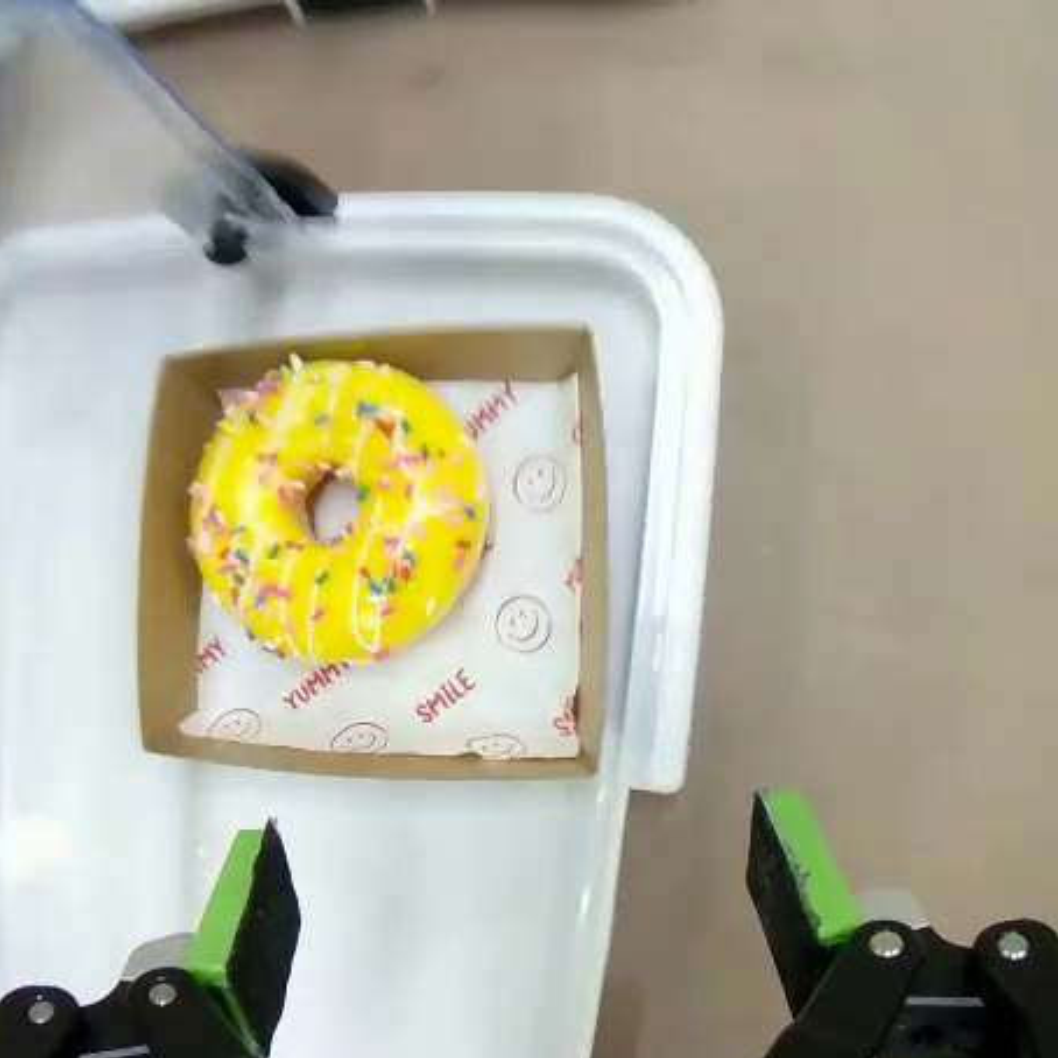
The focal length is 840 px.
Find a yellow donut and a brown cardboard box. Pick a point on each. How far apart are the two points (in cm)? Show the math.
Yellow donut: at (357, 595), depth ~ 23.7 cm
Brown cardboard box: at (530, 350), depth ~ 25.0 cm
Gap in the image plane ~ 8.9 cm
Depth gap = 25.0 - 23.7 = 1.3 cm
Straight-line distance = sqrt(gap in the image plane**2 + depth gap**2) = sqrt(8.9**2 + 1.3**2) = 9.0 cm
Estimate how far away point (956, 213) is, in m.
0.255
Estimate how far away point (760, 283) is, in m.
0.264
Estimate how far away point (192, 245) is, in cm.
27.4
